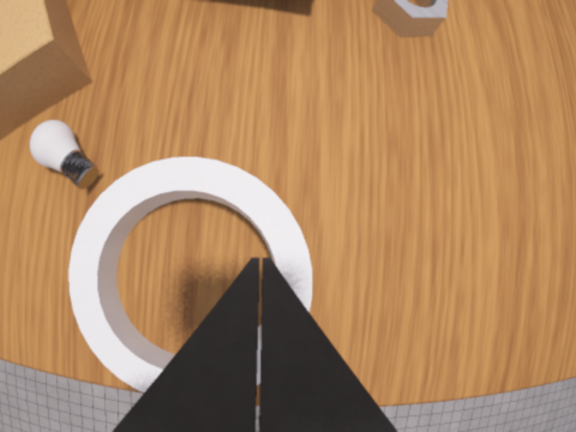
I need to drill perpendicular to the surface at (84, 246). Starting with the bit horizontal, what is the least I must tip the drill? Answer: 90°.
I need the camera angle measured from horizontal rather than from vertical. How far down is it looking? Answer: 82°.
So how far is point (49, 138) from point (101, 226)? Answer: 2.0 inches.
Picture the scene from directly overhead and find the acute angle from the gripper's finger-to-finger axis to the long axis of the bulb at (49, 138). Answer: 38°.
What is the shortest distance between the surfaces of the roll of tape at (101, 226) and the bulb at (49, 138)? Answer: 0.6 inches.
